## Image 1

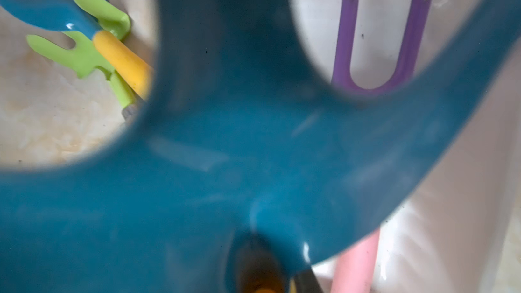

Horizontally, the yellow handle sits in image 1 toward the left.
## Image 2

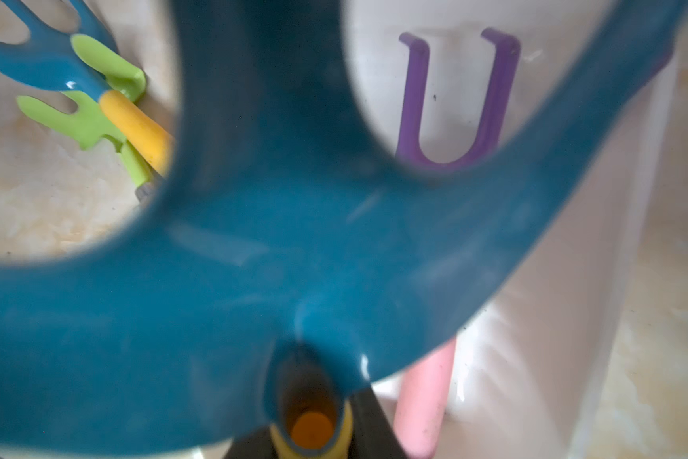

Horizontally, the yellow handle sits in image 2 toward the left.
